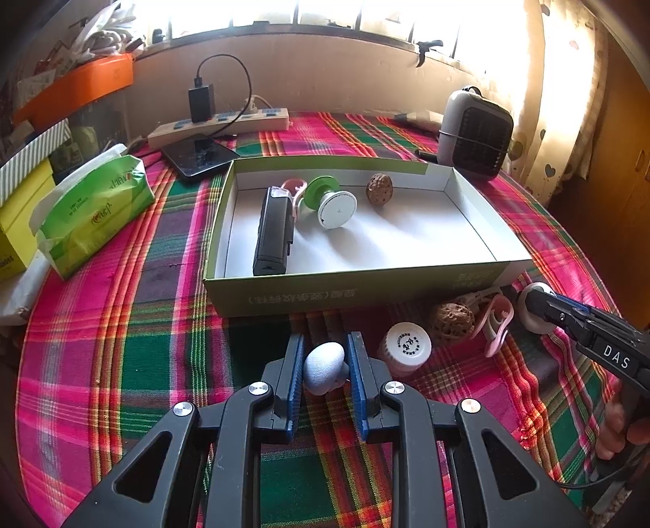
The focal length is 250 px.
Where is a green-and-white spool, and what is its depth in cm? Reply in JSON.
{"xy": [331, 203], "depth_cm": 17.9}
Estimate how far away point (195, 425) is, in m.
0.06
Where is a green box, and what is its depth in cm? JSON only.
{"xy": [353, 293], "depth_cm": 14.0}
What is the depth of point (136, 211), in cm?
18.9
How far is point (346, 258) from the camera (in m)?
0.18
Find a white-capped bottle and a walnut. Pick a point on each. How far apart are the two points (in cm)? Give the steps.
White-capped bottle: at (406, 343), depth ≈ 12.4 cm
Walnut: at (379, 188), depth ≈ 20.9 cm
Difference across the image ≈ 11.3 cm
Depth difference = 20.9 − 12.4 = 8.5 cm
Straight-line distance = √(difference across the image² + depth difference²) = √(11.3² + 8.5²) = 14.1 cm
